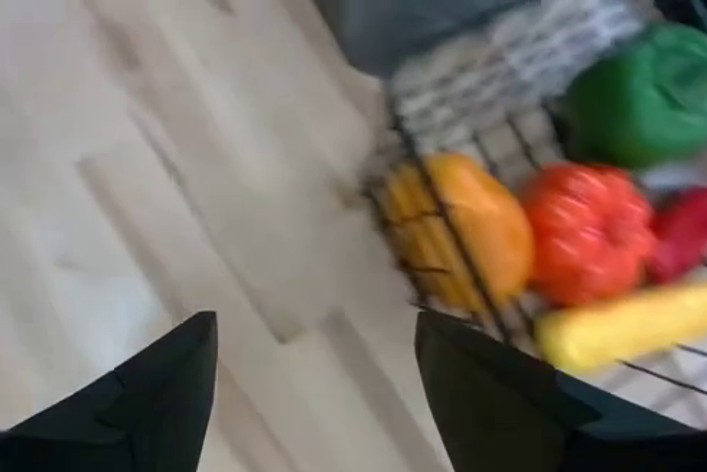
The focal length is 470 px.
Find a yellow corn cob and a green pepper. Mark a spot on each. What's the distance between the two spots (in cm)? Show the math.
Yellow corn cob: pixel (596, 334), depth ≈ 26.3 cm
Green pepper: pixel (651, 101), depth ≈ 24.4 cm
Gap across the image ≈ 12.6 cm
Depth gap = 26.3 − 24.4 = 1.9 cm
Distance = √(gap across the image² + depth gap²) = √(12.6² + 1.9²) = 12.7 cm
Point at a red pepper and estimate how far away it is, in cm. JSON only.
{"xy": [693, 223], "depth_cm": 28.3}
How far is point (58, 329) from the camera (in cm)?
26.2
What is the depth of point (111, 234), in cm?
27.1
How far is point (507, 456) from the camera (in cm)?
7.4
